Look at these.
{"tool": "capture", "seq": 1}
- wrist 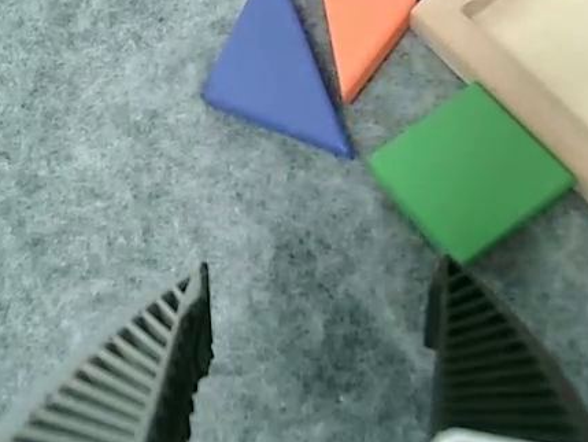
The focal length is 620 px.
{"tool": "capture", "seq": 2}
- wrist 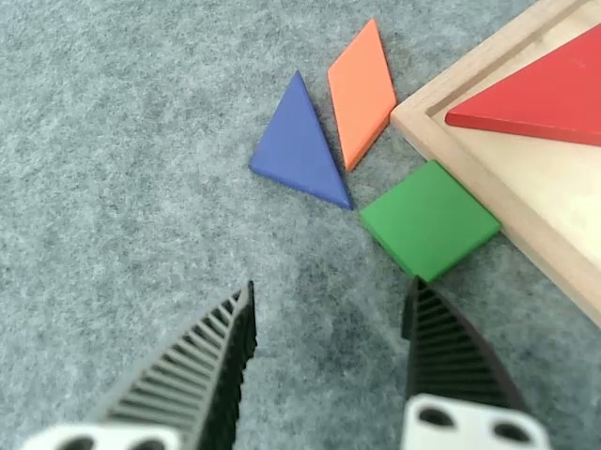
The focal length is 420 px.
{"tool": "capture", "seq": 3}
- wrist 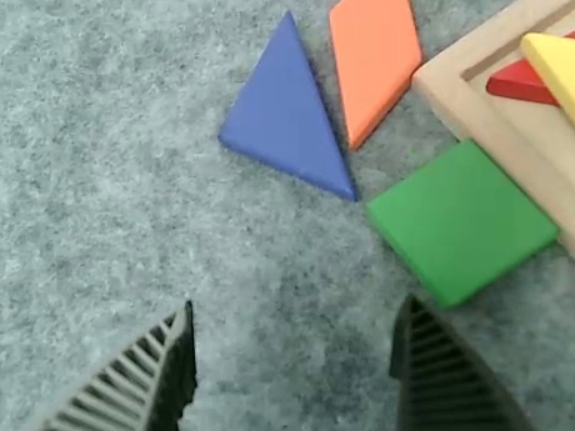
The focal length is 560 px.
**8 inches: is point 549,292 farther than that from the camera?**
No

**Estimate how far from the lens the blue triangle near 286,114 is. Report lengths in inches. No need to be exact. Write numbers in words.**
Seven inches

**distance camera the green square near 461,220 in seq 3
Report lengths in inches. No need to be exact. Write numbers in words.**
Six inches

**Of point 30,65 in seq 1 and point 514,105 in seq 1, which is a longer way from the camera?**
Point 30,65 in seq 1

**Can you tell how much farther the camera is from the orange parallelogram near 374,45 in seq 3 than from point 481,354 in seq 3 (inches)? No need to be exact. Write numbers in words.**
One inch

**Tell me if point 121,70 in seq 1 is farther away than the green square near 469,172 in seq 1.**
Yes

